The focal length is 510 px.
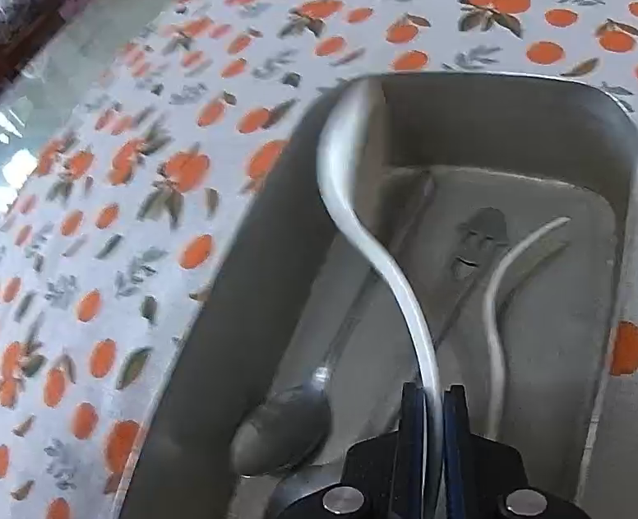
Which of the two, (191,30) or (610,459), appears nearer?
(610,459)

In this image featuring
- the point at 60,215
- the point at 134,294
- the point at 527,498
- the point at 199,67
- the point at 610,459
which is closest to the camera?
the point at 527,498

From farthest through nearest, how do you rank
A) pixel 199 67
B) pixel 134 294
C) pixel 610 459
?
pixel 199 67, pixel 134 294, pixel 610 459

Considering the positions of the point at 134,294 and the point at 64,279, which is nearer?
the point at 134,294

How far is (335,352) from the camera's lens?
0.190 metres

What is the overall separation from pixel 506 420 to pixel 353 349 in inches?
2.47

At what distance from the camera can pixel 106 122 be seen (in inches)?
15.63

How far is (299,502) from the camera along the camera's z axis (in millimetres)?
78

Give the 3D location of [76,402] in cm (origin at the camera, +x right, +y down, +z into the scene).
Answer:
(-13.2, 7.2, 24.1)

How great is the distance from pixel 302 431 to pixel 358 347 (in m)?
0.038

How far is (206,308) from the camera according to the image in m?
0.161

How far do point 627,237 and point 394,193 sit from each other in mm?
100

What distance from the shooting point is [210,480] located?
0.163 metres

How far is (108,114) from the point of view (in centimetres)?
40.5

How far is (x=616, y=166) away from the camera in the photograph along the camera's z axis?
155 mm

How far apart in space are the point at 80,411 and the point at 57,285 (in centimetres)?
9.9

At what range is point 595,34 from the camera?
0.233m

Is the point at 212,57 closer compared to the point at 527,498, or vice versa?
the point at 527,498

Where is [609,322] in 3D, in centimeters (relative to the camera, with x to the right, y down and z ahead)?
(9.8, 2.1, 15.2)

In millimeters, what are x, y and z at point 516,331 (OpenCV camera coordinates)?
(68, 25, 164)

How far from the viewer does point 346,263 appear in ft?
0.688

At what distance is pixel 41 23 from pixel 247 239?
1796mm

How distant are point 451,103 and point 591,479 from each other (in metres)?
0.145
